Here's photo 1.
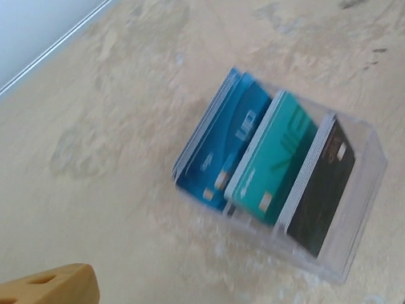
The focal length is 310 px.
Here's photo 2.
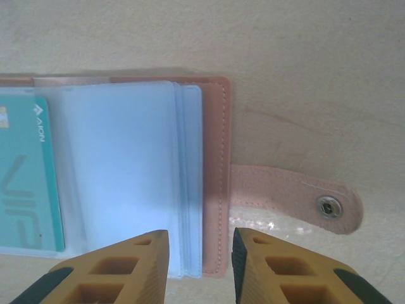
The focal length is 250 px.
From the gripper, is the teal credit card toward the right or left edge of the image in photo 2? left
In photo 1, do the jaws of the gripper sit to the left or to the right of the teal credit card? left
